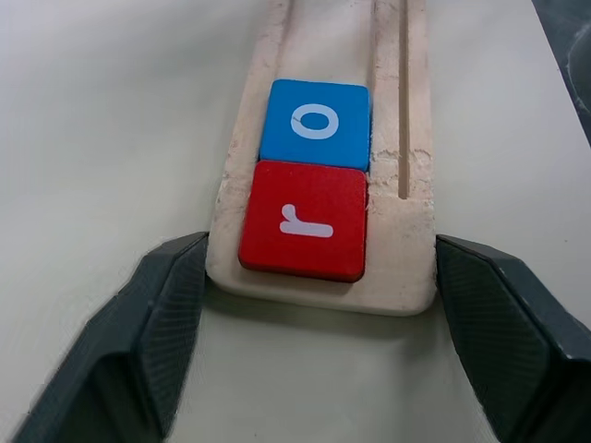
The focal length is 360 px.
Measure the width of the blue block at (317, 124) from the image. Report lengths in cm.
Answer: ~3.1 cm
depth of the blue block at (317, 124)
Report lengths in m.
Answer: ~0.106 m
